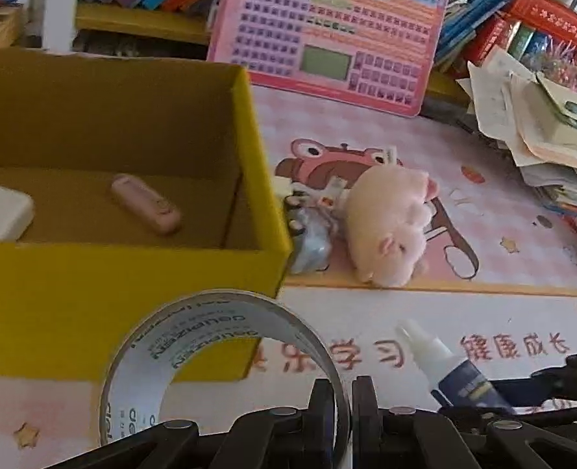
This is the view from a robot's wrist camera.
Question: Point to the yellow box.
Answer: column 75, row 291

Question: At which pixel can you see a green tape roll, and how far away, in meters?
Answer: The camera can't see the green tape roll from here.

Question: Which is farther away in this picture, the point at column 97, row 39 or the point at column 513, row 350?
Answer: Farther: the point at column 97, row 39

